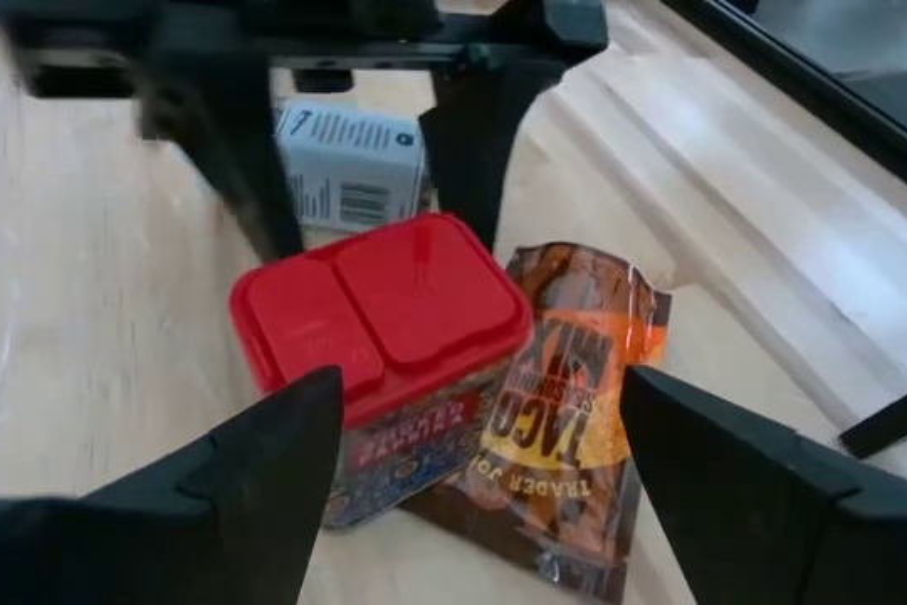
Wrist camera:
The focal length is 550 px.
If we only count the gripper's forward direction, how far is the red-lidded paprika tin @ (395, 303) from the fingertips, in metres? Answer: To be level with the red-lidded paprika tin @ (395, 303), the gripper must still advance 0.025 m.
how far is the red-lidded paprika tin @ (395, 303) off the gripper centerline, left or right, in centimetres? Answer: The arm's lateral step to align the jaws with the red-lidded paprika tin @ (395, 303) is 2.0 cm to the left.
